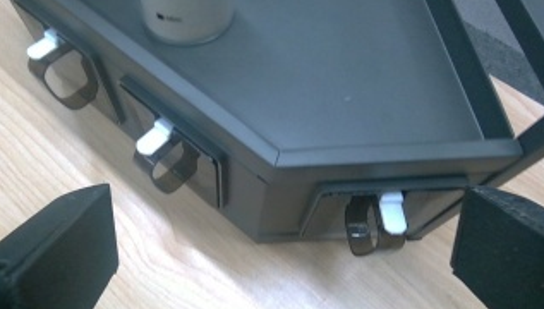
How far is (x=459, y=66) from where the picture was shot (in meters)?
0.228

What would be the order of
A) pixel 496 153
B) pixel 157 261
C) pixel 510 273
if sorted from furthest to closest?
pixel 157 261 > pixel 496 153 > pixel 510 273

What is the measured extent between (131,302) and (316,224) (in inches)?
5.72

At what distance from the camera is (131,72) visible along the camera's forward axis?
20.8cm

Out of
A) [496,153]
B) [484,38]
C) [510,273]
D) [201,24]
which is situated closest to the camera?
[510,273]

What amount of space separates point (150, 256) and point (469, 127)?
9.03 inches

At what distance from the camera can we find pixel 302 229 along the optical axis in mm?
238

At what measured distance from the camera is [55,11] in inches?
8.69

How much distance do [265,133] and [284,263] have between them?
5.04 inches

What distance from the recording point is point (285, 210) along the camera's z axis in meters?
0.219

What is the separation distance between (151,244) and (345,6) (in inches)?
8.65

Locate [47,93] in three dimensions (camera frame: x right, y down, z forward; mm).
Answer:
(-213, -58, 343)

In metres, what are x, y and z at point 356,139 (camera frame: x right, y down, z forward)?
(0.044, -0.007, 0.199)

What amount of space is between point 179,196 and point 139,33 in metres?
0.132

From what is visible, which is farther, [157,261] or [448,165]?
[157,261]

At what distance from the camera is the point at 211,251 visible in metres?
0.282

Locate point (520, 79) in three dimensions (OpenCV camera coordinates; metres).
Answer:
(0.834, -0.250, 1.309)

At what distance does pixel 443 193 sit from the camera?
8.00 inches

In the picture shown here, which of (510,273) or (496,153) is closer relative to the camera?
(510,273)

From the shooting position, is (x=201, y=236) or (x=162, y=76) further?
(x=201, y=236)

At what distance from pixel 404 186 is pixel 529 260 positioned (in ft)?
0.392

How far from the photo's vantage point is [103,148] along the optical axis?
317 millimetres

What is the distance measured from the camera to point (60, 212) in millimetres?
76
